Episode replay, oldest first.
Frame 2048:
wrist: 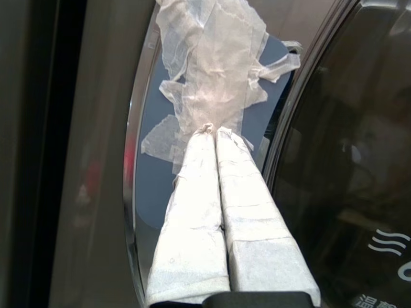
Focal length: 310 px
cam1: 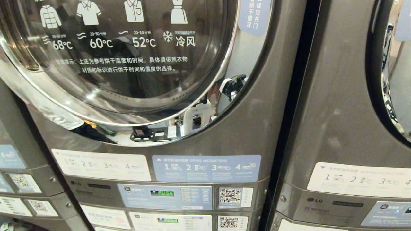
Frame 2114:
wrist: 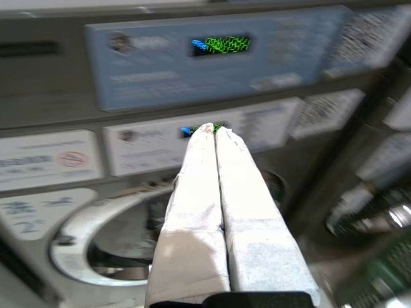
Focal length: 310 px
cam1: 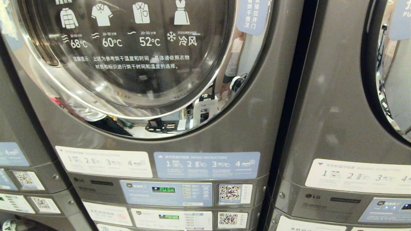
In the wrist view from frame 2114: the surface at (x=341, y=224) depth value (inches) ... 37.3
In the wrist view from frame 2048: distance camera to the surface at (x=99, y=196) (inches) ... 8.6
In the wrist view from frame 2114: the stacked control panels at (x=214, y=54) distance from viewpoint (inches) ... 13.4
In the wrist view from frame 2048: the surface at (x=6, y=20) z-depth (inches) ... 8.0
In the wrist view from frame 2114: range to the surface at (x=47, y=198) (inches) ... 18.0
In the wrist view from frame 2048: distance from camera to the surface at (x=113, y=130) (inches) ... 8.3
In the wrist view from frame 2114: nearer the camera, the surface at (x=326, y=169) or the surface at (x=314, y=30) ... surface at (x=314, y=30)
